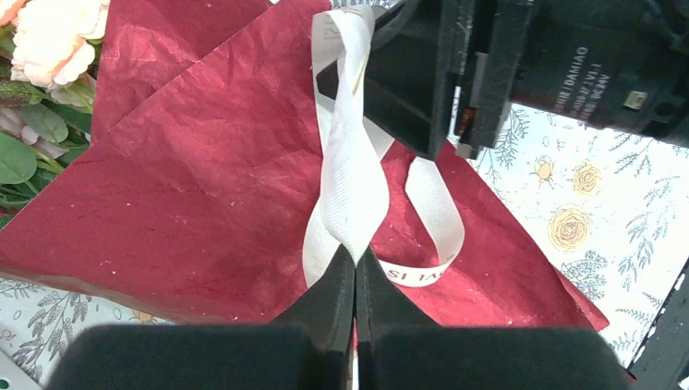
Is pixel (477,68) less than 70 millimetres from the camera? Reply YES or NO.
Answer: NO
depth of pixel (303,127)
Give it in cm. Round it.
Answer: The camera is 25 centimetres from pixel (303,127).
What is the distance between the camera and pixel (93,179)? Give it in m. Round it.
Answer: Pixel (93,179) sits about 0.21 metres away.
